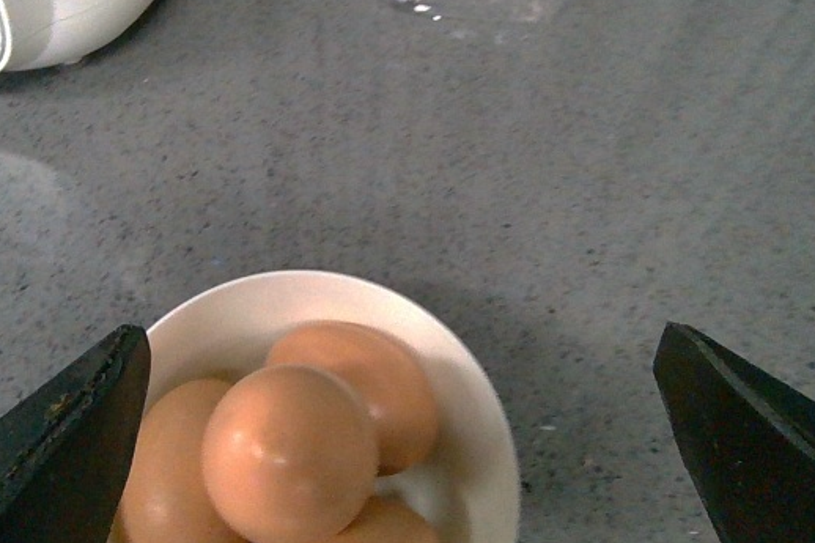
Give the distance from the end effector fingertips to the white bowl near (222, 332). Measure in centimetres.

The white bowl near (222, 332) is 10.9 cm away.

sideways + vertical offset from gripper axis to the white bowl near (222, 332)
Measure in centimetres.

You'd move 4.5 cm left and 6.5 cm down.

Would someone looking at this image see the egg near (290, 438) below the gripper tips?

Yes.

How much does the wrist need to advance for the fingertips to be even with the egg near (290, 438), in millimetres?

Roughly 15 mm ahead of the tips.

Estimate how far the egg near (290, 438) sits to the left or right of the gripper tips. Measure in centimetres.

I'd say 1.8 cm left.

